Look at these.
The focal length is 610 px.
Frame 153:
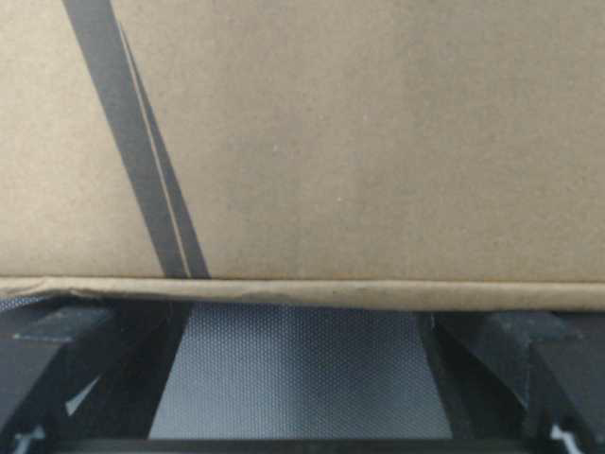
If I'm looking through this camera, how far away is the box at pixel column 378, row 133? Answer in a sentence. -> The camera is 9.7 cm from the box at pixel column 378, row 133.
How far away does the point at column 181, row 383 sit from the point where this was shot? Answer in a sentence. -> The camera is 19.3 cm from the point at column 181, row 383.
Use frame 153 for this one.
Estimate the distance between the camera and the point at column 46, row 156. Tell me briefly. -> Maybe 10.3 cm.
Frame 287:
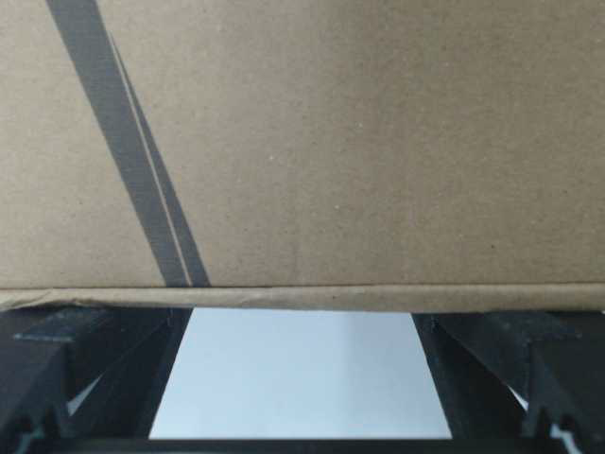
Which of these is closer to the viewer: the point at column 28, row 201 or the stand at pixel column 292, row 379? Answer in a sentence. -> The closer one is the point at column 28, row 201.
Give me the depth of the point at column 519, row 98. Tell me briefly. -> About 9.1 cm from the camera.
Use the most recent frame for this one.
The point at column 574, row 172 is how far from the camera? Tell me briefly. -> About 9.6 cm from the camera.
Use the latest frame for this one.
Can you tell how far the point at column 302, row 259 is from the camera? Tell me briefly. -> Maybe 10.6 cm.
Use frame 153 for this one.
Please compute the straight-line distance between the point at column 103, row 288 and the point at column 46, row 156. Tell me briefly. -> Around 2.4 cm, point to point.
